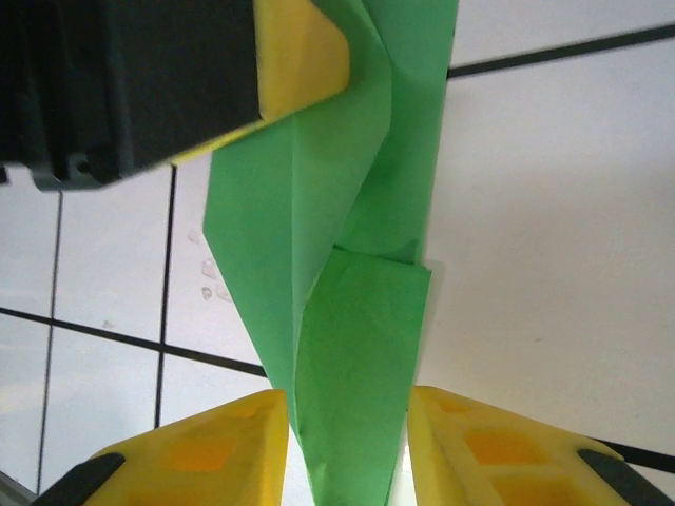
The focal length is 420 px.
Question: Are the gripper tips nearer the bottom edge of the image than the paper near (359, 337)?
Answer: Yes.

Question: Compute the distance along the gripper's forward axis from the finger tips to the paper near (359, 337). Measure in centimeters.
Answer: 4.1 centimeters ahead.

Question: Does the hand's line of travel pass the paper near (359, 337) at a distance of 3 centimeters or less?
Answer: yes

